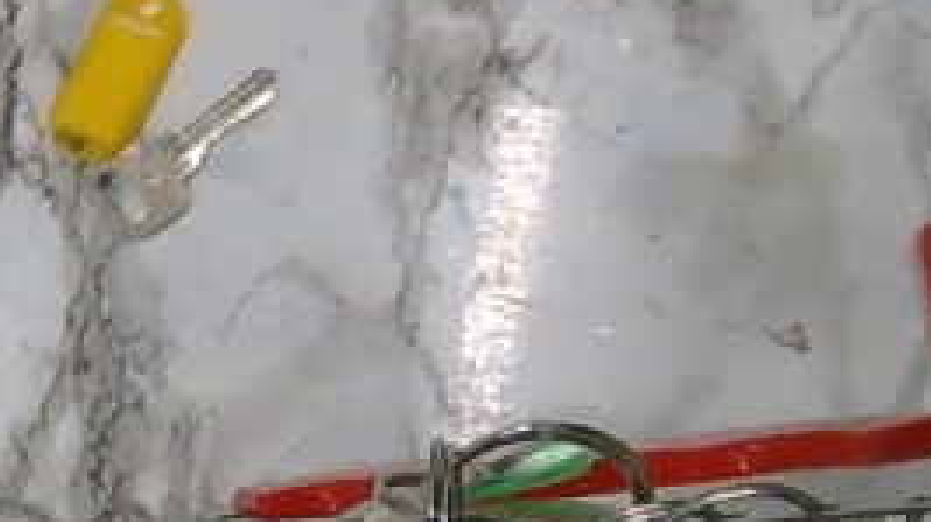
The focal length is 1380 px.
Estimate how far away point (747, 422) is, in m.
0.311
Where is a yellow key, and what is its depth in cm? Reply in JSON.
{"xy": [120, 71], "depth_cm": 33.1}
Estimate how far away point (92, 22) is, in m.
0.339
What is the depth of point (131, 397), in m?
0.321
